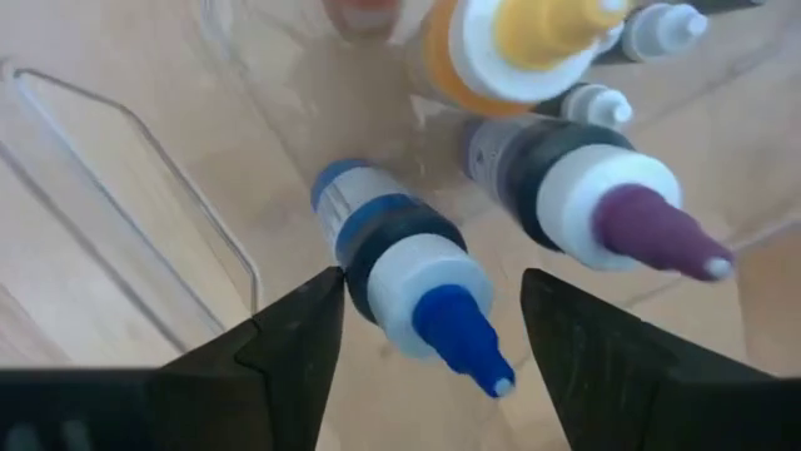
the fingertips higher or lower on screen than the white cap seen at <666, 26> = lower
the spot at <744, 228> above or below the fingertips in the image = above
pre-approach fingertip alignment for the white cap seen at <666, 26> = 8 centimeters right and 7 centimeters up
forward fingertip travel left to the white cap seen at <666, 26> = 5 centimeters
